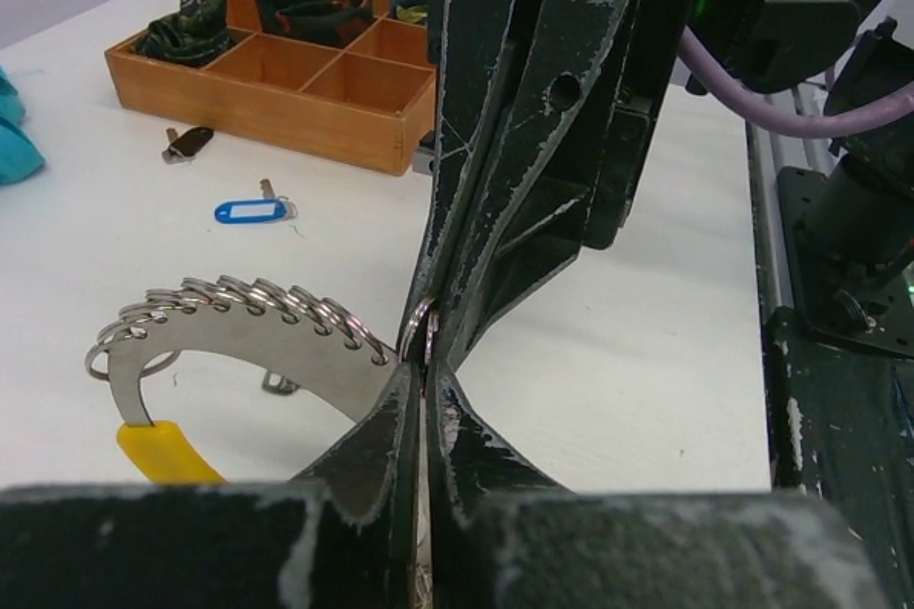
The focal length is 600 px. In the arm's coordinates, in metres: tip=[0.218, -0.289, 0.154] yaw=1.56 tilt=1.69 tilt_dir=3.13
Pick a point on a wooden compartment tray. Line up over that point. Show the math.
Wooden compartment tray: at (336, 117)
Spot straight below the gripper: (417, 593)
Gap right in the image: about -0.063 m
Gap up in the image: about 0.317 m
Image right, in the arm's axes = (cos(yaw), sin(yaw)) = (cos(1.56), sin(1.56)) = (0.011, 1.000)
Image up, in the arm's axes = (-sin(yaw), cos(yaw)) = (-1.000, 0.011)
Move = gap right * image right + gap up * image up = -0.063 * (0.011, 1.000) + 0.317 * (-1.000, 0.011) = (-0.318, -0.060) m
Goal = tip + move = (0.218, -0.289) + (-0.318, -0.060) = (-0.100, -0.349) m
Length of the move = sqrt((-0.318)^2 + (-0.060)^2) = 0.324 m
Lined up already (within 0.02 m)? 0.324 >= 0.02, so no
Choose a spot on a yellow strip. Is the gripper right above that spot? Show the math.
Yellow strip: at (158, 450)
Spot straight below the gripper: (417, 593)
Gap right in the image: about -0.075 m
Gap up in the image: about -0.002 m
Image right, in the arm's axes = (cos(yaw), sin(yaw)) = (cos(1.56), sin(1.56)) = (0.011, 1.000)
Image up, in the arm's axes = (-sin(yaw), cos(yaw)) = (-1.000, 0.011)
Move = gap right * image right + gap up * image up = -0.075 * (0.011, 1.000) + (-0.002) * (-1.000, 0.011) = (0.001, -0.075) m
Goal = tip + move = (0.218, -0.289) + (0.001, -0.075) = (0.219, -0.364) m
Length of the move = sqrt(0.001^2 + (-0.075)^2) = 0.075 m
Lined up (within 0.02 m)? 0.075 >= 0.02, so no
